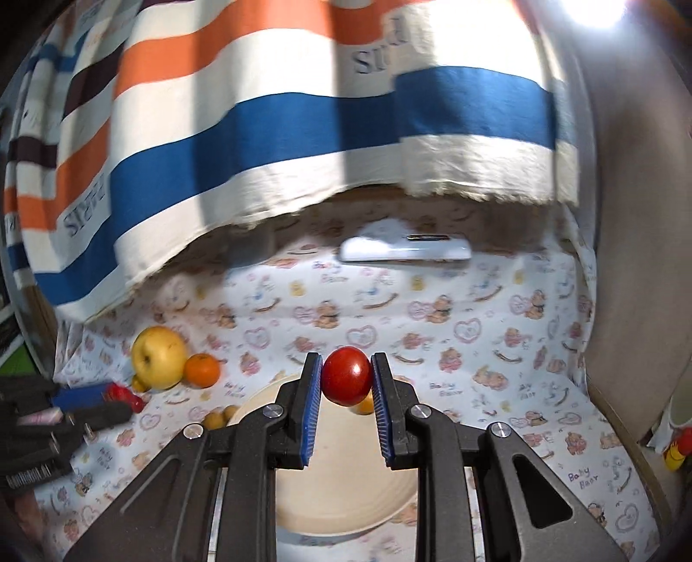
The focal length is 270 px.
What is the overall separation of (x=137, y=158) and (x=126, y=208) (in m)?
0.047

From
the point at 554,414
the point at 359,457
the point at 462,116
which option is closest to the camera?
the point at 462,116

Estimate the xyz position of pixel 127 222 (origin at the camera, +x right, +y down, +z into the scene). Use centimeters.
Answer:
(-19.3, -6.1, 16.9)

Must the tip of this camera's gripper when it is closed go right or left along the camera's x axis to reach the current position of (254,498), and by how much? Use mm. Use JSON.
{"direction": "left", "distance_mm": 22}

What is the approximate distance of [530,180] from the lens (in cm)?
17.7

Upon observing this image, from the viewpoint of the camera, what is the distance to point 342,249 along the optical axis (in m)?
0.283

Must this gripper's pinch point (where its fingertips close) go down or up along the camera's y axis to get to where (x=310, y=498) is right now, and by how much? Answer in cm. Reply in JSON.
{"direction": "down", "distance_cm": 13.5}

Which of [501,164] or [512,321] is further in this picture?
[512,321]

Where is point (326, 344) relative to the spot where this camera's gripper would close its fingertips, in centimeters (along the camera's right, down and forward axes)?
(-2.5, 2.8, 19.1)

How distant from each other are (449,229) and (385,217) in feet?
0.312

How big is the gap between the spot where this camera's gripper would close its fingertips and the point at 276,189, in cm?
15.6

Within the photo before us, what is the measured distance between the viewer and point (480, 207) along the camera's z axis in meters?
0.357

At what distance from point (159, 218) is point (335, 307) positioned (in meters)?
0.210

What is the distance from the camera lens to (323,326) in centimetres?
31.1

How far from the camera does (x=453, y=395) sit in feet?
0.890

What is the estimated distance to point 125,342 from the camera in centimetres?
34.7

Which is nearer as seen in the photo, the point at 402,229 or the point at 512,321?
the point at 512,321

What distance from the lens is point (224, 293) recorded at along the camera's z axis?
301 mm

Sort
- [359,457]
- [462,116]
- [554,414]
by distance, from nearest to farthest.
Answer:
[462,116] → [359,457] → [554,414]

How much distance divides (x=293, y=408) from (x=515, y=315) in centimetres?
30.0

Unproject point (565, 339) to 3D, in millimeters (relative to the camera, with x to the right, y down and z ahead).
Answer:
(315, 68, 282)

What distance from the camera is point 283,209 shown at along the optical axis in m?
0.216

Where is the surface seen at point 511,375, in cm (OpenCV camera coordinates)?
(20.8, 10.6, 27.5)

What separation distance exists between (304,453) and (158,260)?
220 mm

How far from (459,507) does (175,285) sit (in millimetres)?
372

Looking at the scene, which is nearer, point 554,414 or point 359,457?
point 359,457

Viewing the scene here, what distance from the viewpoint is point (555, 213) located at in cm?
27.5
